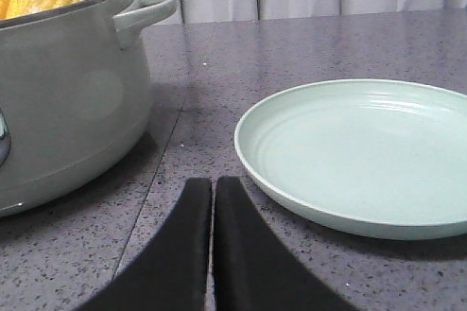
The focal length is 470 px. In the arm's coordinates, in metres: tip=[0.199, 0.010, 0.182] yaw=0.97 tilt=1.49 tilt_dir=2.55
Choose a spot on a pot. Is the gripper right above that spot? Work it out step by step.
Pot: at (36, 120)
Spot straight below the gripper: below the picture
Error right in the picture ≈ -0.108 m
Error up in the picture ≈ 0.152 m
Picture right, in the arm's axes = (cos(yaw), sin(yaw)) = (cos(0.97), sin(0.97)) = (0.565, 0.825)
Picture up, in the arm's axes = (-sin(yaw), cos(yaw)) = (-0.825, 0.565)
Move = error right × picture right + error up × picture up = -0.108 × (0.565, 0.825) + 0.152 × (-0.825, 0.565) = (-0.186, -0.003) m
Target = tip + move = (0.199, 0.010) + (-0.186, -0.003) = (0.013, 0.007) m
Distance to move = √((-0.186)² + (-0.003)²) = 0.186 m
Lined up (within 0.02 m)? 0.186 ≥ 0.02, so no
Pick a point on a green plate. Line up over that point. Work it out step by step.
Green plate: at (380, 152)
Spot straight below the gripper: below the picture
Error right in the picture ≈ 0.118 m
Error up in the picture ≈ 0.197 m
Picture right, in the arm's axes = (cos(yaw), sin(yaw)) = (cos(0.97), sin(0.97)) = (0.565, 0.825)
Picture up, in the arm's axes = (-sin(yaw), cos(yaw)) = (-0.825, 0.565)
Move = error right × picture right + error up × picture up = 0.118 × (0.565, 0.825) + 0.197 × (-0.825, 0.565) = (-0.096, 0.209) m
Target = tip + move = (0.199, 0.010) + (-0.096, 0.209) = (0.103, 0.219) m
Distance to move = √((-0.096)² + 0.209²) = 0.230 m
Already lined up (within 0.02 m)? 0.230 ≥ 0.02, so no
